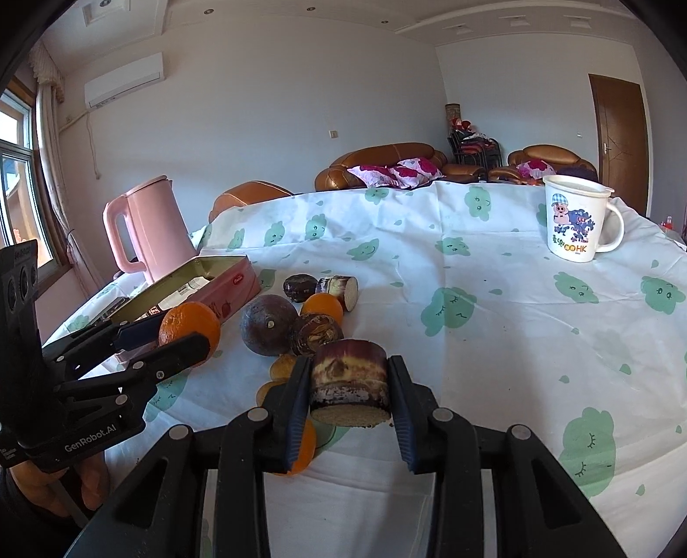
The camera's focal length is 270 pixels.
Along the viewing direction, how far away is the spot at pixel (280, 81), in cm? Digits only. 225.3
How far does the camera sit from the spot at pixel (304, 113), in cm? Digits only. 254.1
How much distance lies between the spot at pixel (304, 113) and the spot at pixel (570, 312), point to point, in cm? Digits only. 307.9
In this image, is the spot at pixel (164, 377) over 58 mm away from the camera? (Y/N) Y
